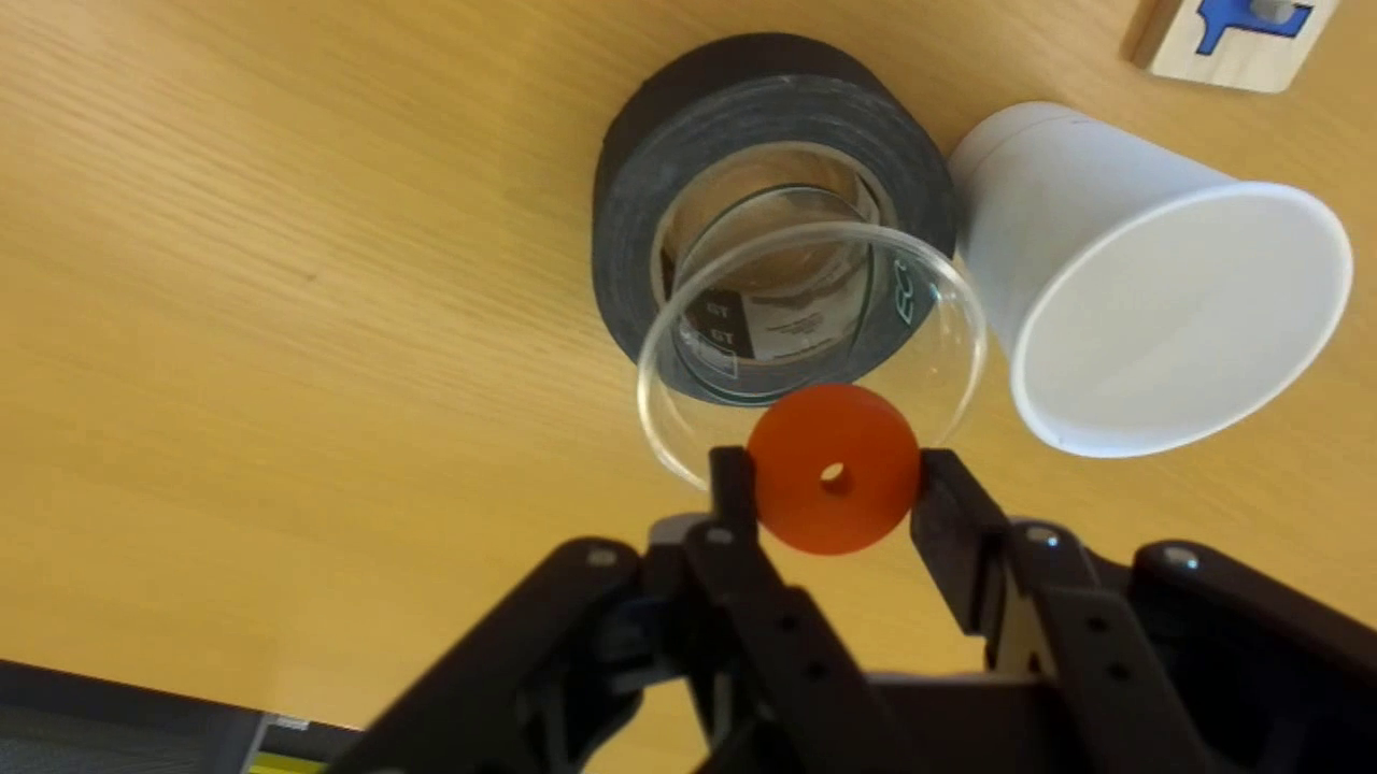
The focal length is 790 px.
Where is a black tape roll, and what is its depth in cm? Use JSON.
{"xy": [767, 87], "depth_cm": 22.3}
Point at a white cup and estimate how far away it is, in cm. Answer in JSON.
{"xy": [1164, 272], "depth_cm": 25.2}
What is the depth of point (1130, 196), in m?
0.205
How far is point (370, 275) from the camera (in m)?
0.300
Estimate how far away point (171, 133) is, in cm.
26.2
